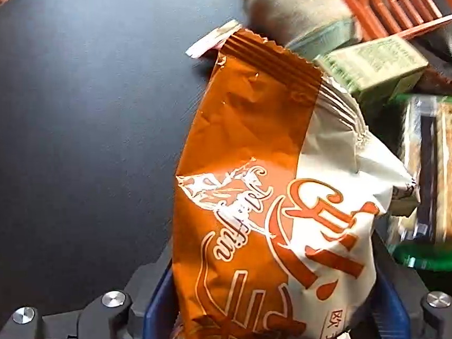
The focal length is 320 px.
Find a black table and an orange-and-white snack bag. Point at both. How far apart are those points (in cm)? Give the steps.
Black table: at (44, 107), depth ~ 16.3 cm
Orange-and-white snack bag: at (282, 203), depth ~ 8.8 cm
Offset in the image plane ~ 15.0 cm
Depth offset = 16.3 - 8.8 = 7.5 cm
Straight-line distance = sqrt(offset in the image plane**2 + depth offset**2) = sqrt(15.0**2 + 7.5**2) = 16.8 cm
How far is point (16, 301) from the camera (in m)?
0.105
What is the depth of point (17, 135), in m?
0.151
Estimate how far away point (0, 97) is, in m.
0.163
